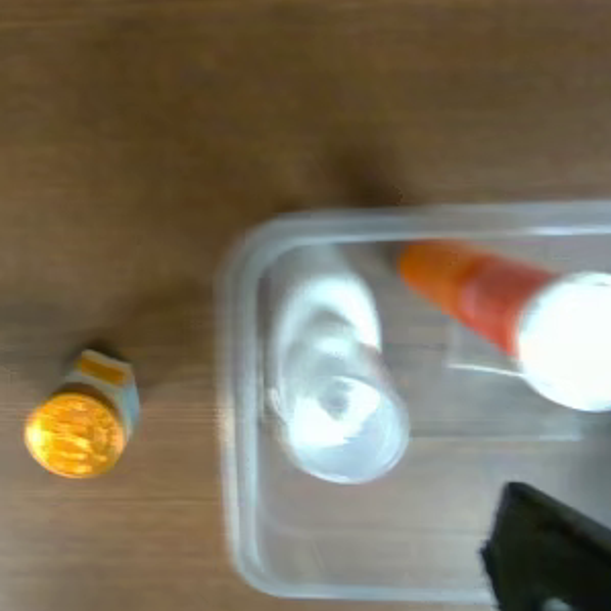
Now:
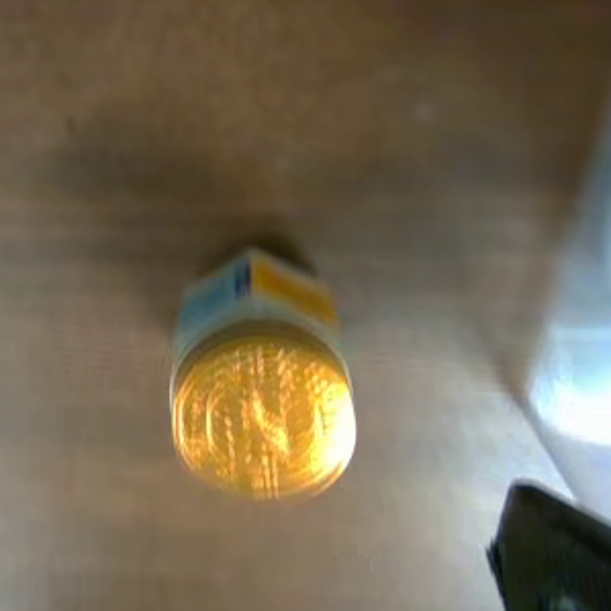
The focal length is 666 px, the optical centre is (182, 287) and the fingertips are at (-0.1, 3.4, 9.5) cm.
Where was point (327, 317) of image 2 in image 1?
[118, 381]
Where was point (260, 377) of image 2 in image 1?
[69, 413]
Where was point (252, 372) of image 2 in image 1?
[64, 411]
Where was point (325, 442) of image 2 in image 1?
[108, 444]
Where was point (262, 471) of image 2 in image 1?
[77, 462]
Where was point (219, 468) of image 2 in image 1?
[55, 463]
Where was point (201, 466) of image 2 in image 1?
[47, 462]
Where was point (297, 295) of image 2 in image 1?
[101, 371]
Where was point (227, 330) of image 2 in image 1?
[55, 391]
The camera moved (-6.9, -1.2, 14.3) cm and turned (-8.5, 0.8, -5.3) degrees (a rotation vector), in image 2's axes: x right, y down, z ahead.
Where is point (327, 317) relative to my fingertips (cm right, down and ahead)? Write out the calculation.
Same point in image 1: (118, 381)
Lens distortion: small
With the camera's turn undone = (118, 381) rotated by (8.5, -0.8, 5.3) degrees = (105, 275)
Parallax in x = 105 − 327 = -222 px
Pixels from centre = 105 − 182 = -77 px
Depth = (focal length × move right − pixels from centre × move ahead) ÷ parallax = (666 × (-6.9) − (-77) × 14.3) ÷ (-222) = (-4595.4 − (-1101.1)) ÷ (-222) = -3494.3 ÷ (-222) = 15.7 cm
Right of the camera = (x − centre x) × depth ÷ focal length = (327 − 182) × 15.7 ÷ 666 = 3.4 cm
Down from the camera = (y − centre y) × depth ÷ focal length = (317 − 287) × 15.7 ÷ 666 = 0.7 cm
Offset = (right, down, depth) − fingertips = (3.4, 0.7, 15.7) − (-0.1, 3.4, 9.5) = (3.5, -2.7, 6.2) cm
Between the fingers? no
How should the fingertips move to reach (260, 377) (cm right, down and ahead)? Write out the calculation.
Same point in image 1: (69, 413)
Lens distortion: small
With the camera's turn undone = (69, 413) rotated by (8.5, -0.8, 5.3) degrees = (55, 302)
Parallax in x = 55 − 260 = -205 px
Pixels from centre = 55 − 182 = -127 px
Depth = (focal length × move right − pixels from centre × move ahead) ÷ parallax = (666 × (-6.9) − (-127) × 14.3) ÷ (-205) = (-4595.4 − (-1816.1)) ÷ (-205) = -2779.3 ÷ (-205) = 13.6 cm
Right of the camera = (x − centre x) × depth ÷ focal length = (260 − 182) × 13.6 ÷ 666 = 1.6 cm
Down from the camera = (y − centre y) × depth ÷ focal length = (377 − 287) × 13.6 ÷ 666 = 1.8 cm
Offset = (right, down, depth) − fingertips = (1.6, 1.8, 13.6) − (-0.1, 3.4, 9.5) = (1.7, -1.6, 4.1) cm
Between the fingers? no
